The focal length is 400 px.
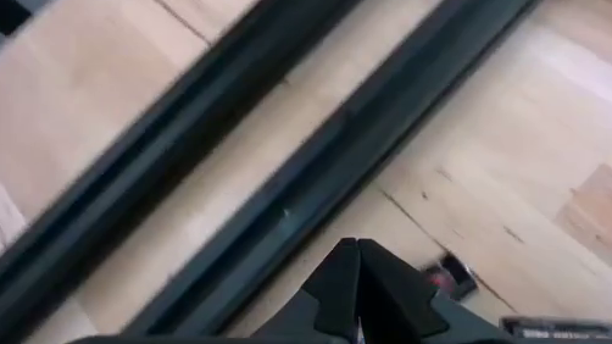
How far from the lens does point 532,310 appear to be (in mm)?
111

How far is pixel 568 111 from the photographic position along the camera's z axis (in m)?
0.126

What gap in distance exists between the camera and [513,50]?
13.8 cm

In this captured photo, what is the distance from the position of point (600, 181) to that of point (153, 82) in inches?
6.79

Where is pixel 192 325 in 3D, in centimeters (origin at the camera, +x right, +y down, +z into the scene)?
(-3.4, 4.6, 11.7)

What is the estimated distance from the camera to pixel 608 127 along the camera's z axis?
0.121 metres

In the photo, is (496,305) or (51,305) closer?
(496,305)

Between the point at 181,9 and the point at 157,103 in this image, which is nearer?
the point at 157,103

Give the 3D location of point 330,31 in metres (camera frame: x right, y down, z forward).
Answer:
(0.010, -0.055, 0.156)

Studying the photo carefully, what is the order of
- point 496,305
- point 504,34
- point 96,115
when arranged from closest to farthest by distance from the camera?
point 496,305, point 504,34, point 96,115

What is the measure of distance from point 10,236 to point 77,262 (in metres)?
0.051

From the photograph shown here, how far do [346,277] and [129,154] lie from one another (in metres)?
0.098

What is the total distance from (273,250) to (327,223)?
2.2cm

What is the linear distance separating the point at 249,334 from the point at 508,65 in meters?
0.129

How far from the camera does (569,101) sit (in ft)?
0.416

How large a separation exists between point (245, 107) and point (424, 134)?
6.6cm

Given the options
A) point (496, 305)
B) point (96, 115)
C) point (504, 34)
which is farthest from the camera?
point (96, 115)

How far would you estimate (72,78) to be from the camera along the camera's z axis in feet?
0.617

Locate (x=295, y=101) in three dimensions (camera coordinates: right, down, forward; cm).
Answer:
(-0.4, -2.7, 15.3)

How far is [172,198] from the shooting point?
15.3cm

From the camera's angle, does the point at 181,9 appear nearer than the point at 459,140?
No

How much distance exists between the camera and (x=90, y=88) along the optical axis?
0.183 m

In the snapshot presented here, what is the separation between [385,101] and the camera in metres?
0.125
